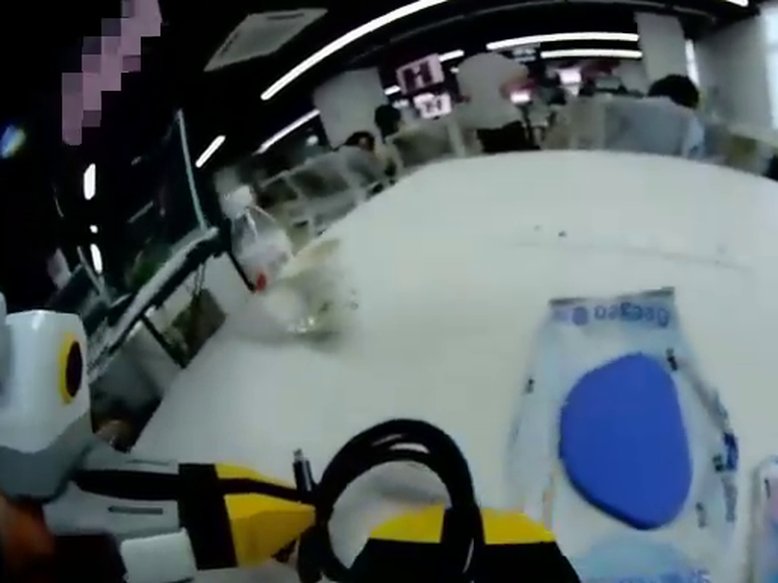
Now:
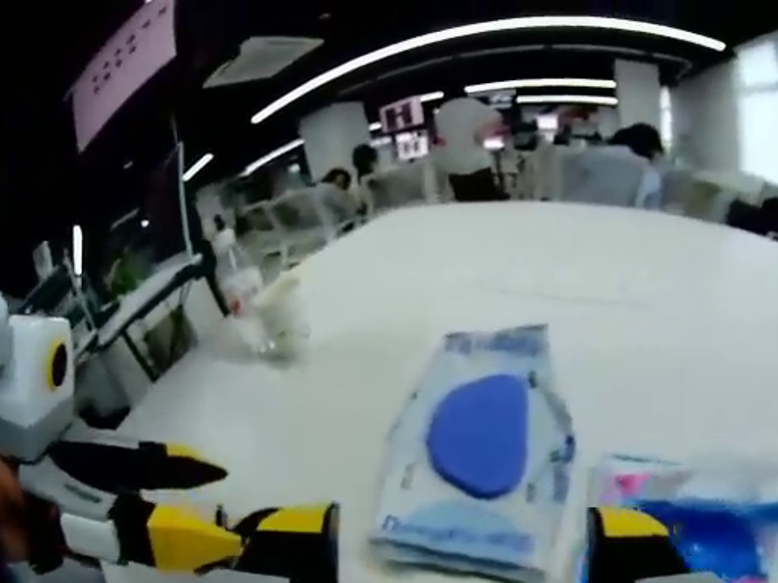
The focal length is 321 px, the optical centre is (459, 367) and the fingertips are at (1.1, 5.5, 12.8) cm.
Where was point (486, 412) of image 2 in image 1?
[628, 407]
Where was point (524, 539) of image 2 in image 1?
[702, 577]
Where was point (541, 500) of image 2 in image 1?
[713, 523]
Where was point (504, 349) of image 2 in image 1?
[629, 319]
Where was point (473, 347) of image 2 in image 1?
[591, 317]
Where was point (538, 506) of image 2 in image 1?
[711, 531]
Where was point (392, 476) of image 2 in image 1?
[528, 506]
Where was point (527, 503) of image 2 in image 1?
[699, 529]
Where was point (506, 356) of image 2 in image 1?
[632, 329]
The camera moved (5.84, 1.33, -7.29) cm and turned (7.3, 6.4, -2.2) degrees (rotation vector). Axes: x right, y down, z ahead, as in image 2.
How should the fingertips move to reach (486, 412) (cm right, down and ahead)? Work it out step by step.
In image 1: (628, 407)
Lens distortion: too large to triangulate
Depth ≈ 24.2 cm
Right of the camera = (x - centre x) * depth / focal length = (486 - 459) * 24.2 / 321 = 2.0 cm
Down from the camera = (y - centre y) * depth / focal length = (412 - 367) * 24.2 / 321 = 3.4 cm
From the fingertips = (right, down, depth) - fingertips = (2.0, 3.4, 24.2) - (1.1, 5.5, 12.8) = (0.9, -2.1, 11.4) cm
Between the fingers? no
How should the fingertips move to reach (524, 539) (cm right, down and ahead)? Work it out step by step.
In image 1: (702, 577)
Lens distortion: too large to triangulate
Depth ≈ 16.2 cm
Right of the camera ≈ 3.7 cm
Down from the camera ≈ 9.8 cm
From the fingertips = (right, down, depth) - fingertips = (3.7, 9.8, 16.2) - (1.1, 5.5, 12.8) = (2.6, 4.3, 3.4) cm
Between the fingers? no
